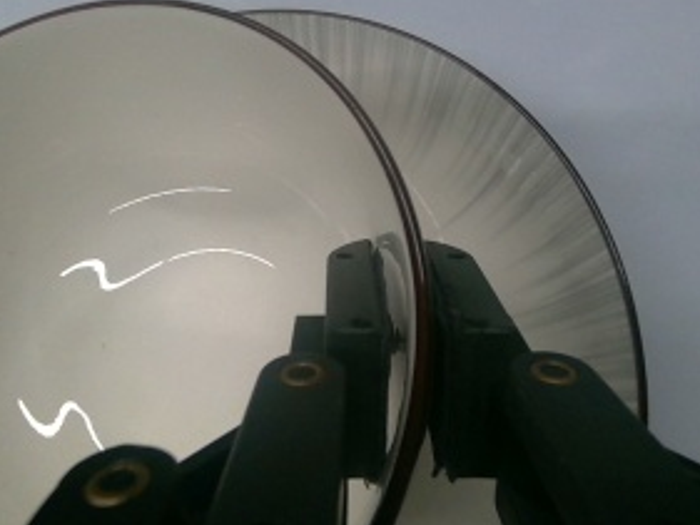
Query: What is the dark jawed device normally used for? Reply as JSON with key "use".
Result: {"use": "gripping and holding objects"}
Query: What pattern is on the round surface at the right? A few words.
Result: Fine radiating streaks
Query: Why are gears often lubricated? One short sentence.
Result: Lubrication reduces friction and wear between the gear teeth.
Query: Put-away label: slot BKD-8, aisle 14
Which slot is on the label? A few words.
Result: Slot BKD-8
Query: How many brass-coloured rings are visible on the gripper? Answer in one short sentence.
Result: Three brass-coloured rings are visible.
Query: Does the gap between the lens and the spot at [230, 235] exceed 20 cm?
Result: No.
